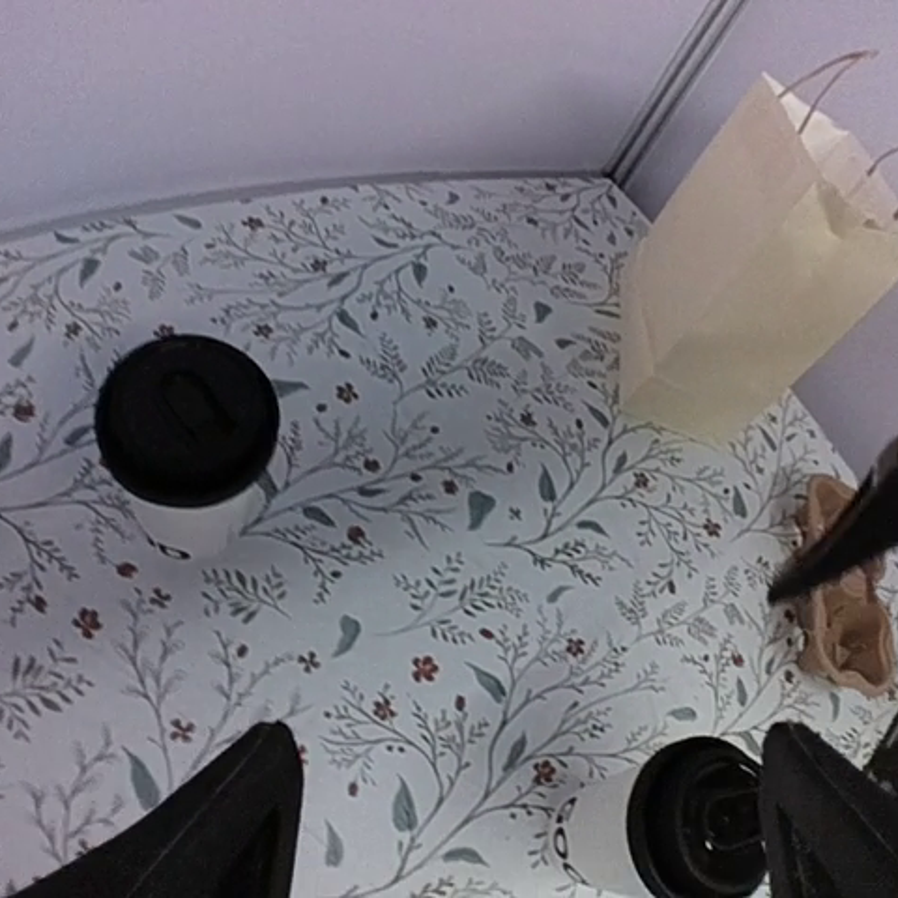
> The cup at pixel (668,827): still ahead of the fingertips after they advance 10 centimeters in the direction they face?
Nope
> The black lid at pixel (186,406): still ahead of the fingertips after they advance 20 centimeters in the direction they face?
Nope
> what's the side-to-side gap from the fingers to the cup at pixel (668,827)
Right by 5.9 centimeters
> Find the left/right offset of the black lid at pixel (186,406) relative to the tips of the gripper.
Left by 15.1 centimeters
> Q: Based on the wrist camera image, which vertical direction must the end effector shift to point directly at the cup at pixel (668,827)?
Down
